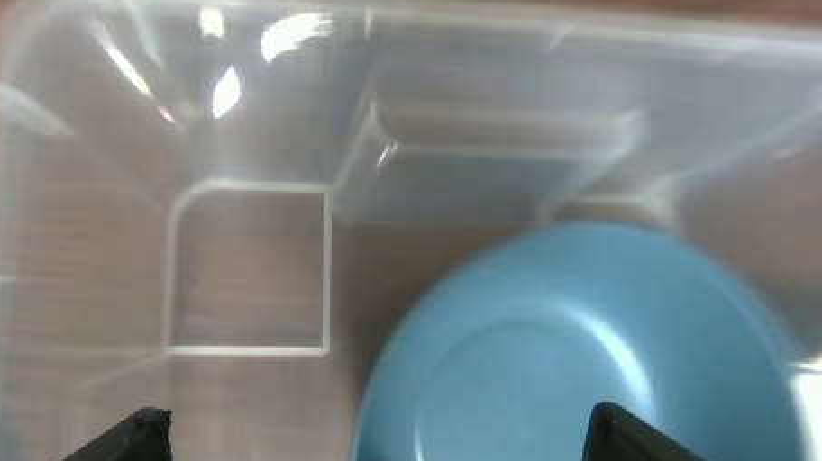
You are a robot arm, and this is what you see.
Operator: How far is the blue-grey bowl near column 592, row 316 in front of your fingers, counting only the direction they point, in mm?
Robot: 138 mm.
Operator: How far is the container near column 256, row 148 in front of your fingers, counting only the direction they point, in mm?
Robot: 149 mm.
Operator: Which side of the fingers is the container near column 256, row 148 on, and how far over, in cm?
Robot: Left 4.2 cm.
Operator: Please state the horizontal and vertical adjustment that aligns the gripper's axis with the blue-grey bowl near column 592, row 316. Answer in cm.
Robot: Right 9.7 cm, then down 7.1 cm.
